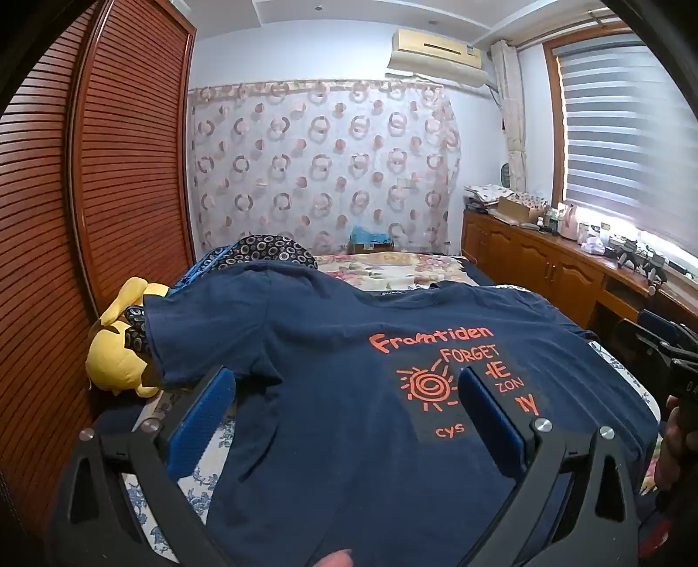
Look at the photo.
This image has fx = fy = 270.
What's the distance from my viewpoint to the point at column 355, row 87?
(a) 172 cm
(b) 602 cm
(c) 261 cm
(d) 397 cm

(a)

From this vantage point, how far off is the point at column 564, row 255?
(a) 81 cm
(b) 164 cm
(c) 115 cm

(c)

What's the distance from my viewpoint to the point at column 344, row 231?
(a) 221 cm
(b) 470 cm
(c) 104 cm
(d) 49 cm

(a)

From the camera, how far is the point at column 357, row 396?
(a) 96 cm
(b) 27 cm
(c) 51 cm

(b)

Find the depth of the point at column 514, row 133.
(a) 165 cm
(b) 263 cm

(a)

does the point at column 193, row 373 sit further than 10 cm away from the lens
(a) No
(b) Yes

(b)

